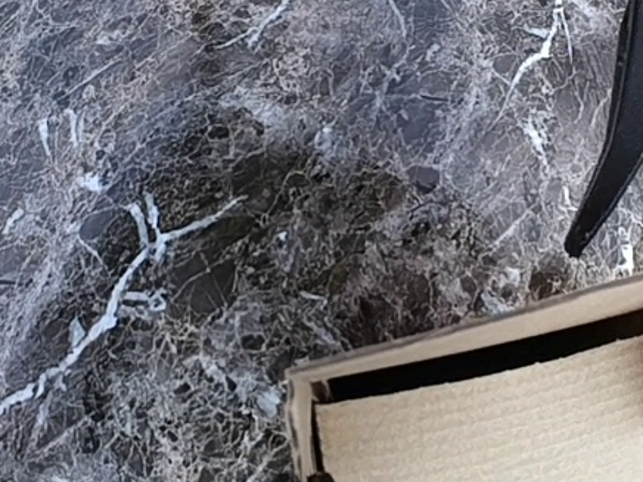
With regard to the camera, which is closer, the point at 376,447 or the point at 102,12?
the point at 376,447

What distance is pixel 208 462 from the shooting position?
0.21 meters

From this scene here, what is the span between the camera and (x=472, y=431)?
0.402ft

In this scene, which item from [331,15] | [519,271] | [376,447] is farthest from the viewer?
[331,15]

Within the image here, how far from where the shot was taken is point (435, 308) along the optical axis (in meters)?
0.24

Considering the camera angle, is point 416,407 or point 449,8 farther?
point 449,8

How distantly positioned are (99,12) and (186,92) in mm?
82

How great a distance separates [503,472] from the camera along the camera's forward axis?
4.75 inches

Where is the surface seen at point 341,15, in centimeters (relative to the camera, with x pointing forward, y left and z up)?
(27.5, -1.3, 13.1)

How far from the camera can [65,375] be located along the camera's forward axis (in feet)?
0.69

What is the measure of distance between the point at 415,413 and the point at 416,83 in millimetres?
199

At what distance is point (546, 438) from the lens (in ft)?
0.40

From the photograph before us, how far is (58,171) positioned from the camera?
233 millimetres

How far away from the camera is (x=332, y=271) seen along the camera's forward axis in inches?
9.43

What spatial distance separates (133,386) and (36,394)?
1.98 inches

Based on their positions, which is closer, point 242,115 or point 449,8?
point 242,115

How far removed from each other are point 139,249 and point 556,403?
18.9cm

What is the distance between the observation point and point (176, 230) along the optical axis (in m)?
0.23

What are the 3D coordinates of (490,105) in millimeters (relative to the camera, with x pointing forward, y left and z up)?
(273, -98, 77)

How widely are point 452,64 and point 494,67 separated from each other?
2.9cm

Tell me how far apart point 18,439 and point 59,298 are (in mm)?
74

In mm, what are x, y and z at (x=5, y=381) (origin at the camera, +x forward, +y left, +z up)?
(206, 153, -70)

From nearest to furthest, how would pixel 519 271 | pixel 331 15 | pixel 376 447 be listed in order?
pixel 376 447 < pixel 519 271 < pixel 331 15
